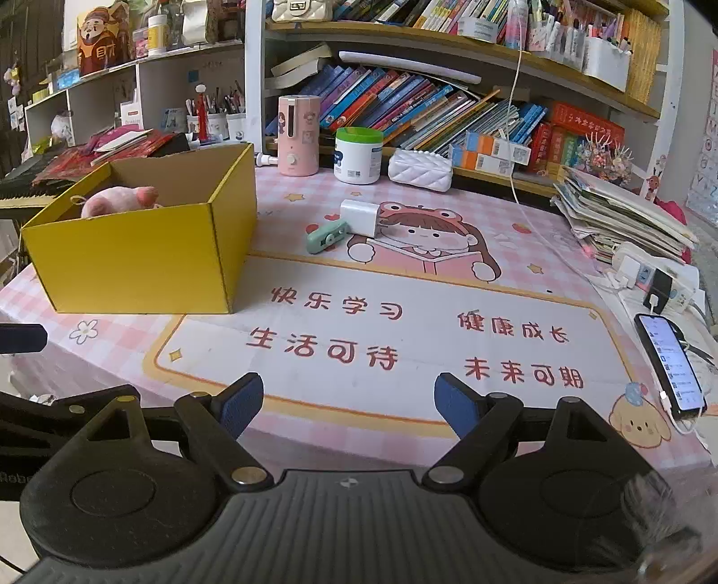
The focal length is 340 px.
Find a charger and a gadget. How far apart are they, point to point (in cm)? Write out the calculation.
Charger: at (361, 217), depth: about 45.0 cm
Gadget: at (327, 236), depth: about 42.3 cm
Offset across the image: about 5.5 cm
Depth offset = 45.0 - 42.3 = 2.7 cm
Distance = sqrt(offset across the image^2 + depth offset^2) = sqrt(5.5^2 + 2.7^2) = 6.1 cm
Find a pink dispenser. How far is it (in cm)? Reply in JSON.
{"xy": [298, 134], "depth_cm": 59.7}
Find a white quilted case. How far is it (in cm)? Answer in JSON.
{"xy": [419, 169], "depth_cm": 60.7}
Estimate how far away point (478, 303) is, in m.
0.370
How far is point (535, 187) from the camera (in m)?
0.651
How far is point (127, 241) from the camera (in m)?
0.257
